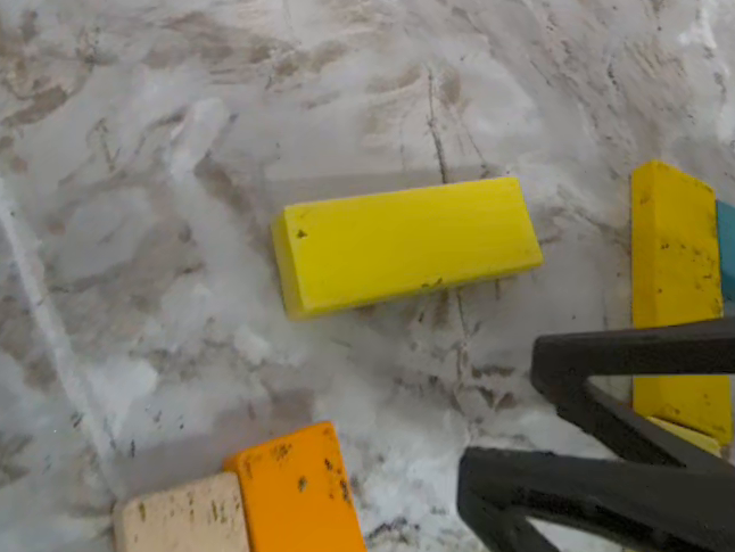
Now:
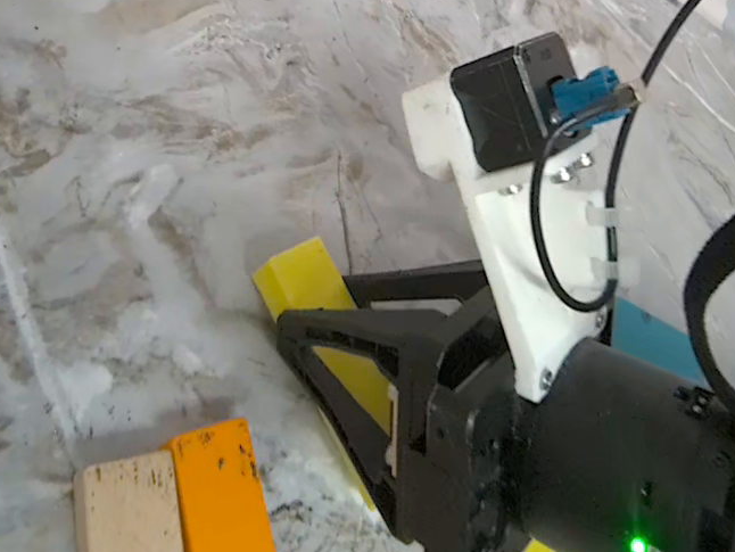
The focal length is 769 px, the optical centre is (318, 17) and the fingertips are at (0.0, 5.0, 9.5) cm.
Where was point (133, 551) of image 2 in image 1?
out of view
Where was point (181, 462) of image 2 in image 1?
[250, 487]
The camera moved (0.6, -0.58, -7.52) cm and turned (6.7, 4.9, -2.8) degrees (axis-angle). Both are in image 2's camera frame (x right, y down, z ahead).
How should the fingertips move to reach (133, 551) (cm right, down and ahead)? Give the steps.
Match in image 1: out of view, so can't triangulate
Depth by eye: about 23.3 cm
Right of the camera: about -5.6 cm
Down from the camera: about 15.1 cm
Offset = (right, down, depth) - fingertips = (-5.6, 15.1, 23.3) - (0.0, 5.0, 9.5) = (-5.6, 10.1, 13.8) cm
If I closed now, would that point be between the fingertips? no
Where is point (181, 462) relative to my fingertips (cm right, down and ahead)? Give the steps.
Match in image 1: (250, 487)
Lens distortion: small
Corrected for the turn = (250, 487) rotated by (-6.7, -4.9, 2.8) degrees = (147, 622)
Shift in y = 622 - 462 = 160 px
Pixels from centre = 622 - 17 = 605 px
Depth = (focal length * move down - pixels from centre * move ahead) / shift = (769 * (-0.58) - 605 * (-7.52)) / 160 = (-446.02 - (-4549.6)) / 160 = 4103.58 / 160 = 25.6 cm
Right of the camera: about -4.6 cm
Down from the camera: about 13.8 cm
Offset = (right, down, depth) - fingertips = (-4.6, 13.8, 25.6) - (0.0, 5.0, 9.5) = (-4.6, 8.8, 16.1) cm
If I closed now, would that point be between the fingertips? no
